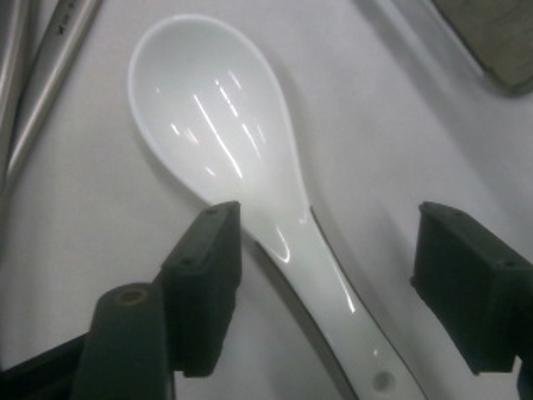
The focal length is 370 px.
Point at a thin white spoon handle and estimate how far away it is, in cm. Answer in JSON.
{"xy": [381, 378], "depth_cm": 10.1}
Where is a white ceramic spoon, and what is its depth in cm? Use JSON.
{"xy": [207, 104], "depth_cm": 11.3}
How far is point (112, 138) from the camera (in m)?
0.121
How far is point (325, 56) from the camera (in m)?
0.130
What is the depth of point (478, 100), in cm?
12.9
